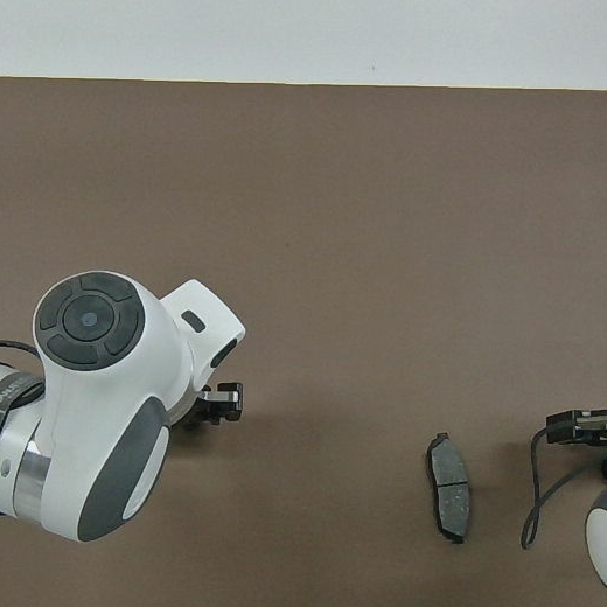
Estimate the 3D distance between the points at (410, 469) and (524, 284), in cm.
24.7
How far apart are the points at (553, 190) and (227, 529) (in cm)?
53.5
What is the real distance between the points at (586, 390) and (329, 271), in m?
0.314
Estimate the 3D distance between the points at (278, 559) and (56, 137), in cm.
54.3
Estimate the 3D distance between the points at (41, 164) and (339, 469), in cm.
48.5
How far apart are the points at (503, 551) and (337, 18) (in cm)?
64.5
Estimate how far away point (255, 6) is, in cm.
94.7
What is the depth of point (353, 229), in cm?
90.5
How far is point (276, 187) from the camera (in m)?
0.914
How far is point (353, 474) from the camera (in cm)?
87.2
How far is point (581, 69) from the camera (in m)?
0.940
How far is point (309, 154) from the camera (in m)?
0.921
